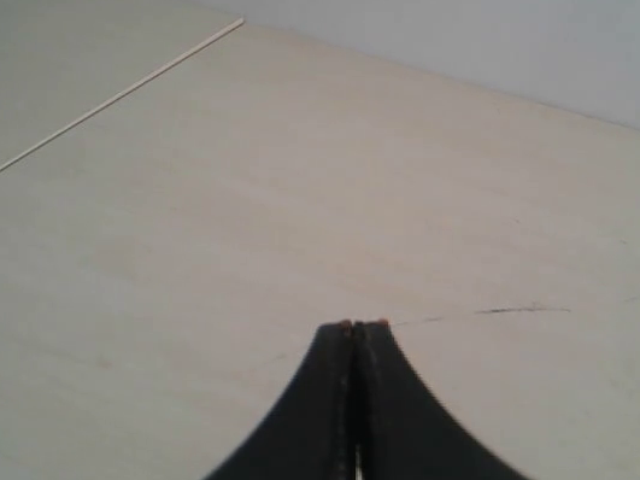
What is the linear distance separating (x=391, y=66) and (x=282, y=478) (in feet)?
2.174

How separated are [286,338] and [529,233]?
0.734ft

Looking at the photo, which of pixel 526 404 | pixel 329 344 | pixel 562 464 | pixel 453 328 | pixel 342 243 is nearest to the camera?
pixel 329 344

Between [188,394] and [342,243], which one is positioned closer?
[188,394]

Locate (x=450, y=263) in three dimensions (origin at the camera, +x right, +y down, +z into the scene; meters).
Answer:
(0.093, 0.017, 0.421)

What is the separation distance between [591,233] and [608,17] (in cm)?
25.1

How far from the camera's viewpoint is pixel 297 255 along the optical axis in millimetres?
407

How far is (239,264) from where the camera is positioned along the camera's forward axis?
15.47 inches

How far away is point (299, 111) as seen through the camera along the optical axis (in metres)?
0.568

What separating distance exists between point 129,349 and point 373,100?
37.8 cm

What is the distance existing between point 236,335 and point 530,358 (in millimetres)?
177

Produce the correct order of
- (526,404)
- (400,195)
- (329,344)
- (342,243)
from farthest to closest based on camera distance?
(400,195)
(342,243)
(526,404)
(329,344)

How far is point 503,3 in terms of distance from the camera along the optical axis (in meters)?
0.603

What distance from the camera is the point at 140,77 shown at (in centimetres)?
57.9

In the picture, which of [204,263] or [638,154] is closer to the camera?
[204,263]

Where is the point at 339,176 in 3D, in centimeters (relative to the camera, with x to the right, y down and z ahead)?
(1.6, -5.3, 49.0)

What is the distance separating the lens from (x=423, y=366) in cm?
34.7

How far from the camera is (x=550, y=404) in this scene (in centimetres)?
33.6

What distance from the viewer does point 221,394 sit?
31.6 centimetres

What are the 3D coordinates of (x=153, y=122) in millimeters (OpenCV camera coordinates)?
(-144, -102, 517)

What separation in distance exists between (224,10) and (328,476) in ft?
2.415

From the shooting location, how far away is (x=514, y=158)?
552 mm
